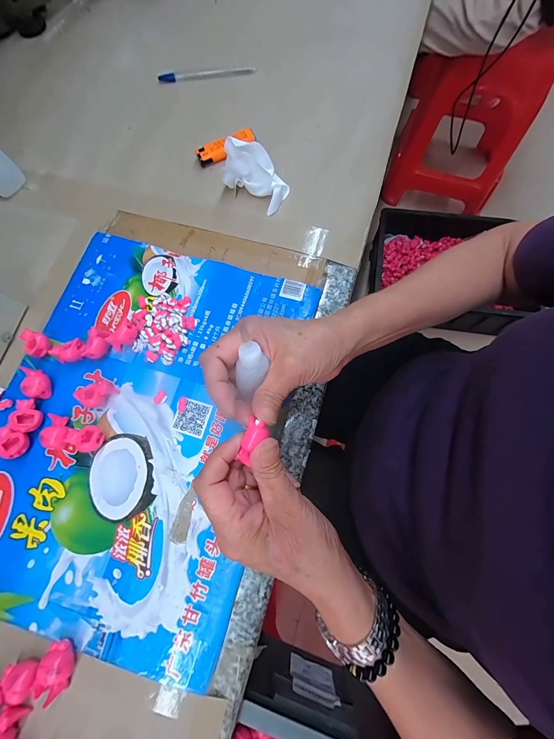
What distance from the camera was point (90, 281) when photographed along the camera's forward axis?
35.2 centimetres

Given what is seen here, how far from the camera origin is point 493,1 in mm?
673

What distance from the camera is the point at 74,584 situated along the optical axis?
0.269m

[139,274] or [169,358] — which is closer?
[169,358]

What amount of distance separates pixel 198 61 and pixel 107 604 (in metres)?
0.709

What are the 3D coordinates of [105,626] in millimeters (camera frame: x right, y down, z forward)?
(-151, 226, 260)

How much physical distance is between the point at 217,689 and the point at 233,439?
8.83 inches

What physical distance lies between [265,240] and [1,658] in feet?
1.571

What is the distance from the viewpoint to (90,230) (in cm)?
37.6

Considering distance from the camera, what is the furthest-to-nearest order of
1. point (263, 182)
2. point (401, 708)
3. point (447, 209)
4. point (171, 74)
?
1. point (447, 209)
2. point (171, 74)
3. point (263, 182)
4. point (401, 708)

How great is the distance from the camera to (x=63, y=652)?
245 millimetres

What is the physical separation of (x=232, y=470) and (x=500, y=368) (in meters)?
0.215

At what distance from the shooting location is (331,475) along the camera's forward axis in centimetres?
43.7

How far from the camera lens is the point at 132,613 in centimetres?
26.1

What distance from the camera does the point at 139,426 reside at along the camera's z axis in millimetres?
306

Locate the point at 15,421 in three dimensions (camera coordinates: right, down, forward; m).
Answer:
(-0.259, 0.051, 0.292)

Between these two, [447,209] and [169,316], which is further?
[447,209]

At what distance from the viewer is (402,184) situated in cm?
114.1

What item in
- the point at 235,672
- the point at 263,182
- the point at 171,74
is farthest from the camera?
the point at 171,74

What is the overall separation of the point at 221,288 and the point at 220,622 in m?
0.326

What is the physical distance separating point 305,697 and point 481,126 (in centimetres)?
181.5

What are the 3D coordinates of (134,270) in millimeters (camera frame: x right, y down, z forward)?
(-170, -119, 353)

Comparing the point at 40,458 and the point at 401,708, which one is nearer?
the point at 401,708
